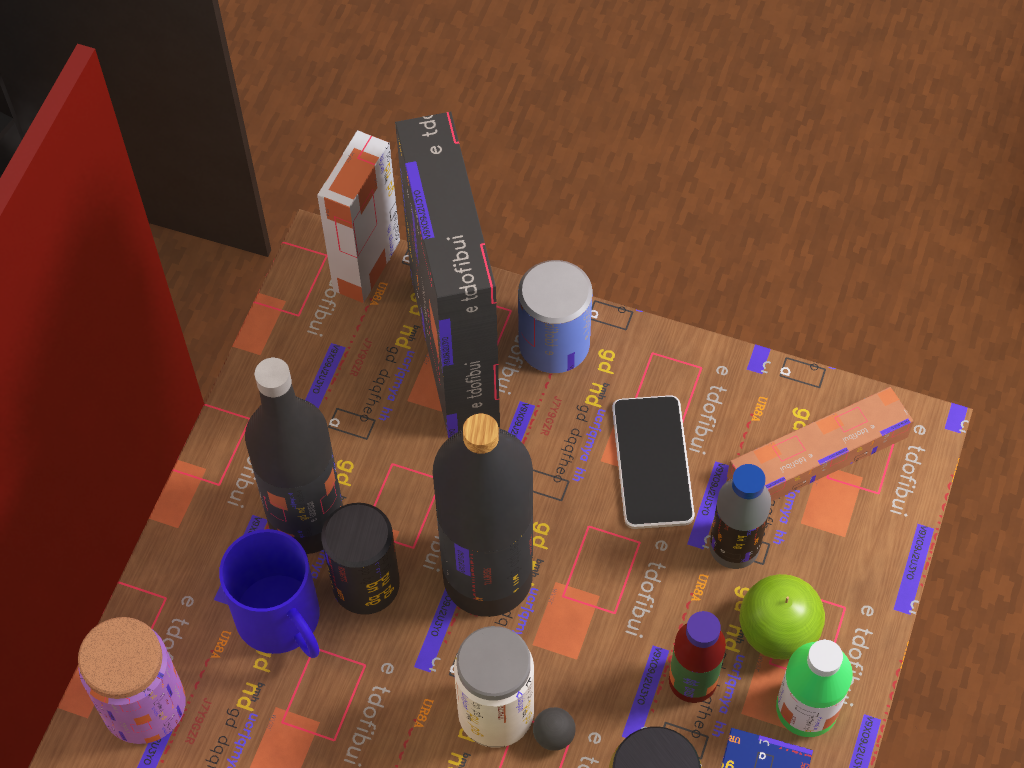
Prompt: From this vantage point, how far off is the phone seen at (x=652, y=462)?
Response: 6.6 feet

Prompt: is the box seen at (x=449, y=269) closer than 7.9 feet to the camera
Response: yep

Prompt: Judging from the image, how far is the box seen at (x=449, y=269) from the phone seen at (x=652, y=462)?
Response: 1.1 feet

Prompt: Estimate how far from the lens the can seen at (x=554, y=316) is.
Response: 6.4 feet

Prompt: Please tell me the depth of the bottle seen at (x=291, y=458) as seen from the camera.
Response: 5.9 feet

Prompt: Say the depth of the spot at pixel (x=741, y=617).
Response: 6.2 feet

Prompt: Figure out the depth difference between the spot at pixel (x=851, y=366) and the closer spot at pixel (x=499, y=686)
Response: 4.5 feet

